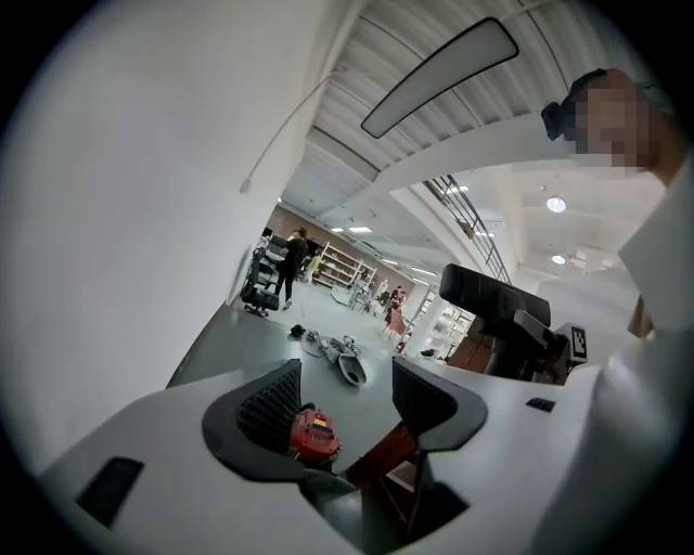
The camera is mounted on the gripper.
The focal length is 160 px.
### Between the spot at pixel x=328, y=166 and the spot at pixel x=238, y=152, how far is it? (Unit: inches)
94.0 inches

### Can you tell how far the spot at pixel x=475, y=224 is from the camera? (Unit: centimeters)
310.9 centimeters

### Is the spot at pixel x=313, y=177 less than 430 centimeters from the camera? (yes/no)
yes

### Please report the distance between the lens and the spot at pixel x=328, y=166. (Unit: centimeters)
254.7 centimeters

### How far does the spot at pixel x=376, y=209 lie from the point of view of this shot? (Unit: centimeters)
343.1 centimeters

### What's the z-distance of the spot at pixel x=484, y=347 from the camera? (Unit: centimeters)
52.0 centimeters

